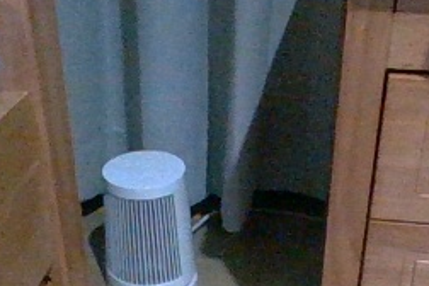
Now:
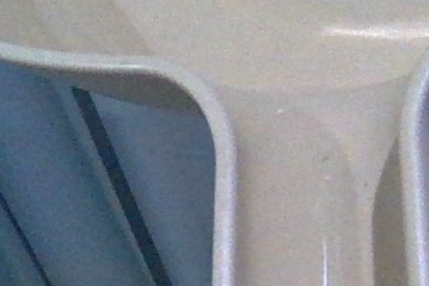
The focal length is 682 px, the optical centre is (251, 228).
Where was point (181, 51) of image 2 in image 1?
out of view
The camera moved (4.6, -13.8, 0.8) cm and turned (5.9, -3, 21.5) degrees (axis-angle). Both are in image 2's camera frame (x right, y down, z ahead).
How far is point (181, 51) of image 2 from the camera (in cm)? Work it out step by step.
In image 1: out of view, so can't triangulate
Depth ≈ 18.3 cm
